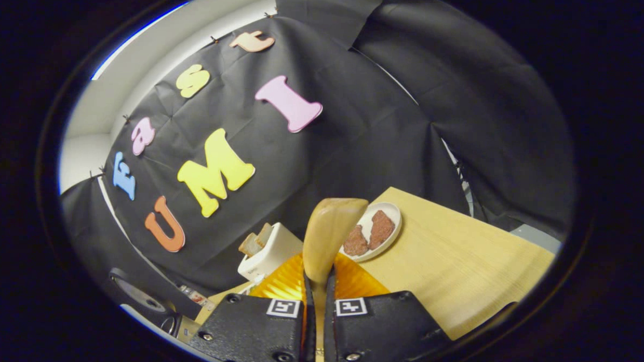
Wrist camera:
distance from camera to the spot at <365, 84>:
600 millimeters
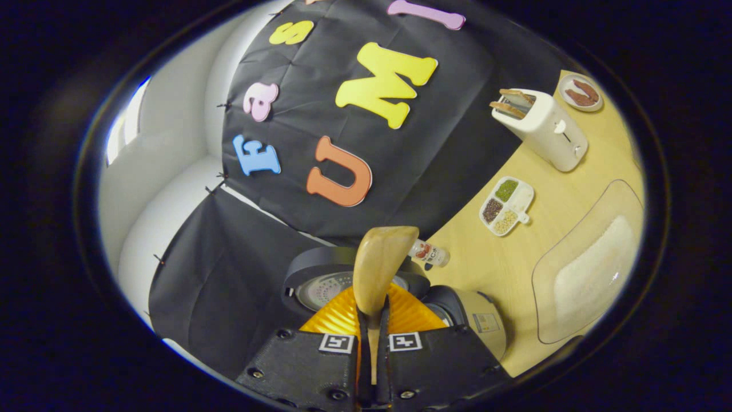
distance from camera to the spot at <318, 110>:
610 millimeters
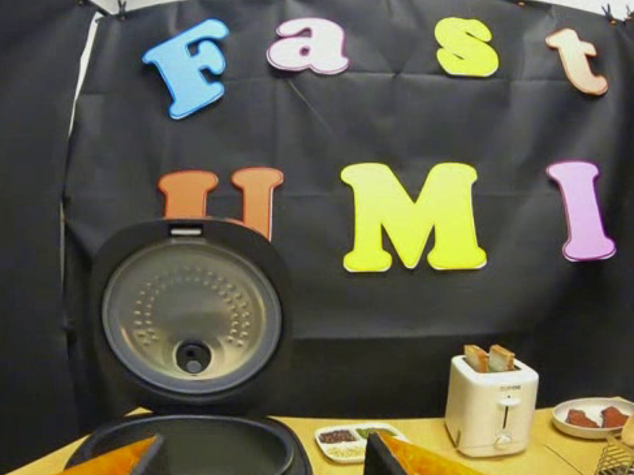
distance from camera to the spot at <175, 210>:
968 millimeters
